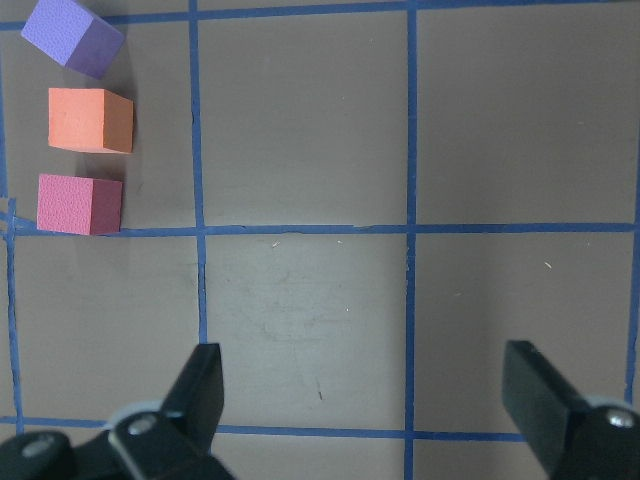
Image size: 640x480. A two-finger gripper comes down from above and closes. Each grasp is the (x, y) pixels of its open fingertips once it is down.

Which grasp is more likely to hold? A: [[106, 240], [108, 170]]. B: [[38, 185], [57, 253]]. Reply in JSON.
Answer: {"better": "A", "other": "slips"}

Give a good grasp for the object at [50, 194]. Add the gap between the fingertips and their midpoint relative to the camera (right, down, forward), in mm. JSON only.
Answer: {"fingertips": [[72, 239], [79, 166]], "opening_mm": 81, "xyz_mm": [-280, -39, 518]}

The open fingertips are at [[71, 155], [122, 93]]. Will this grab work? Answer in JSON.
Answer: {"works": true}

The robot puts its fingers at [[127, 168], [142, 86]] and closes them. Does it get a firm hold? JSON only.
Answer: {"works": false, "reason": "slips"}

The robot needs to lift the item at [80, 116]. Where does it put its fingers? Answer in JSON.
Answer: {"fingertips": [[90, 157], [95, 86]]}

